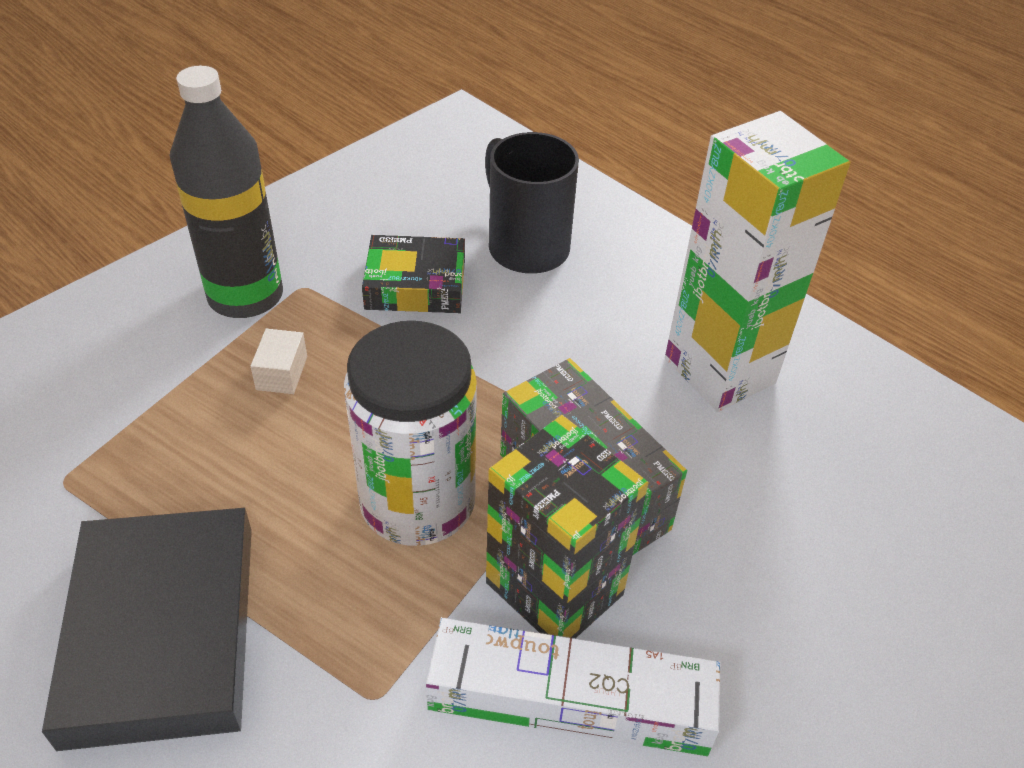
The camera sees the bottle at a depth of 79.2 cm.
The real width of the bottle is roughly 6.7 cm.
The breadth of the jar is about 8.2 cm.
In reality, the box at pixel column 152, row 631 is 11.6 cm wide.
